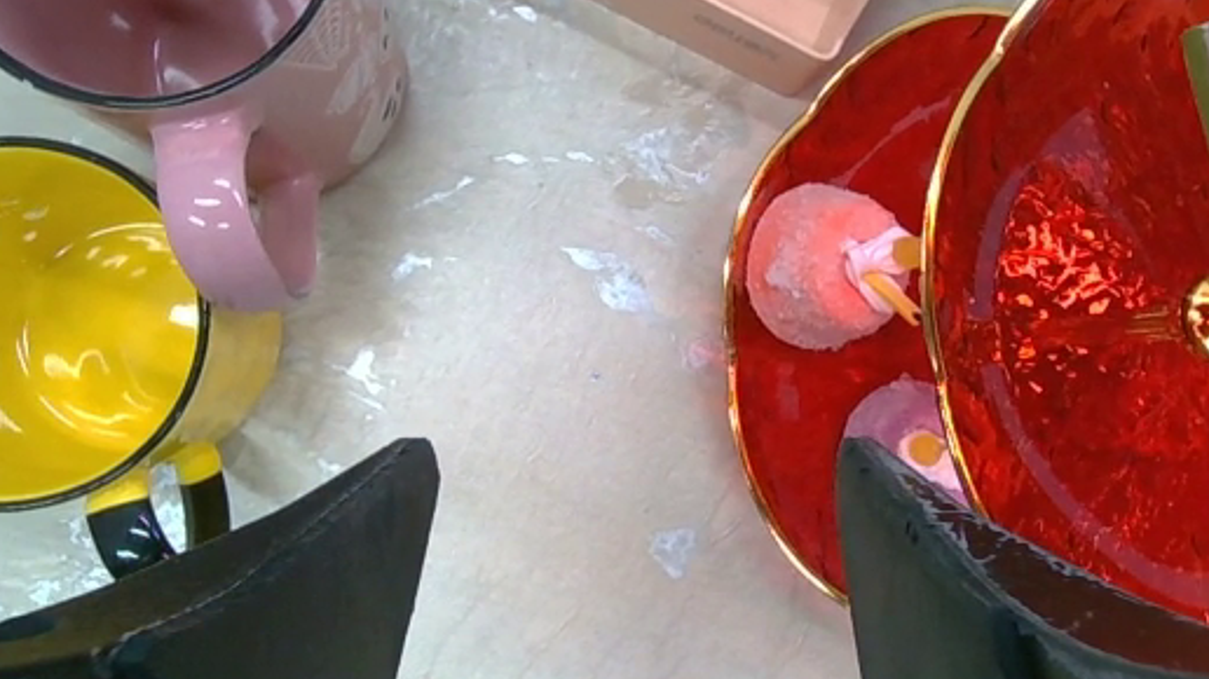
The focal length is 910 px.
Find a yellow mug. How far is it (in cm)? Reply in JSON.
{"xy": [80, 368], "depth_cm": 28.5}
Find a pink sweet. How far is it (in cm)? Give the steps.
Location: (804, 298)
Opposite edges: (816, 347), (825, 186)
Size in the image = √((825 - 816)² + (347 - 186)²) = 161 px
True size ≈ 5.4 cm
Distance from the camera = focal length × true size / size in the image = 910 × 5.4 / 161 = 30.5 cm
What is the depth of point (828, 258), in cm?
29.2
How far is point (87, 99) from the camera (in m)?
0.189
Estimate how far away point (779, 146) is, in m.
0.300
